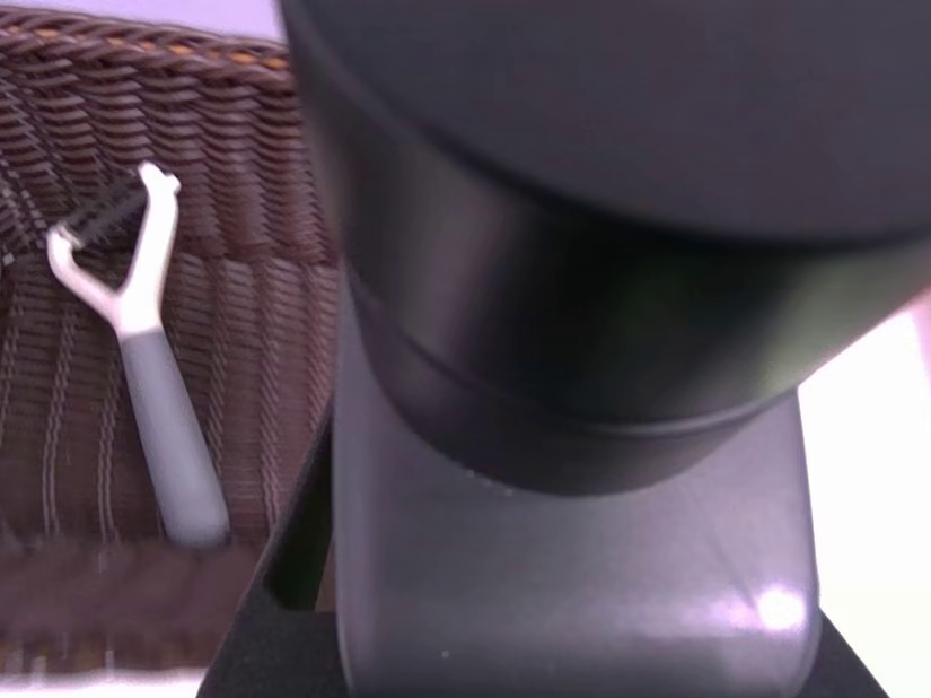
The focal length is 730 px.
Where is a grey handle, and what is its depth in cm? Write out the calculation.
Location: (175, 447)
Edges: (140, 333), (204, 547)
Apparent size = sqrt((204 - 140)^2 + (547 - 333)^2) = 223 px
Actual size ≈ 8.5 cm
Distance from the camera = focal length * actual size / apparent size = 730 * 8.5 / 223 = 27.8 cm
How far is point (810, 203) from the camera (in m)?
0.03
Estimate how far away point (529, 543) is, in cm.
6.4
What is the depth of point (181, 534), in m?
0.27
